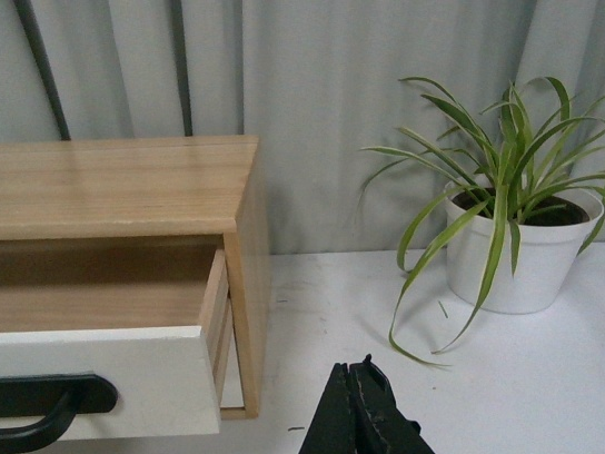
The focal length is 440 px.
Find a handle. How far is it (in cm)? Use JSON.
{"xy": [79, 394], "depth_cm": 24.0}
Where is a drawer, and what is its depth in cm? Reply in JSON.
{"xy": [134, 312], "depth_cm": 36.6}
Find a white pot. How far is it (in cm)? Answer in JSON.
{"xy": [549, 247], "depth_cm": 49.6}
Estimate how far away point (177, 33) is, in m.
0.53
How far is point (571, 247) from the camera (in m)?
0.51
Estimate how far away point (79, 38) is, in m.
0.52
